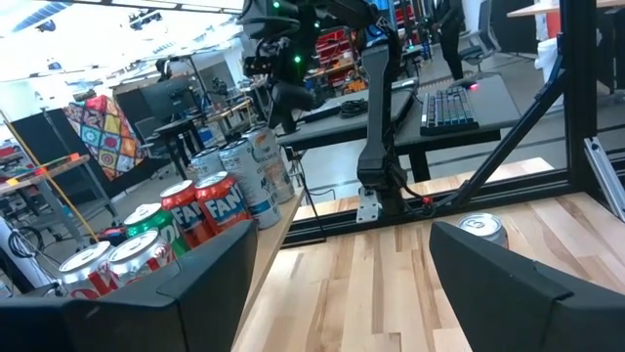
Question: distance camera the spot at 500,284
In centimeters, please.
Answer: Roughly 7 cm from the viewpoint.

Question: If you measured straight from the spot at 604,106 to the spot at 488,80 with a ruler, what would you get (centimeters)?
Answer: They're about 230 cm apart.

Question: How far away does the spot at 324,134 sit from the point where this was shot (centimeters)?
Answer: Close to 108 cm.

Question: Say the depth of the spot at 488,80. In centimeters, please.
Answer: Somewhere near 128 cm.

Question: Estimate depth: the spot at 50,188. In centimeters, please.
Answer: 338 cm or so.

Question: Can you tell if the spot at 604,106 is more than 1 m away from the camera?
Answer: Yes.

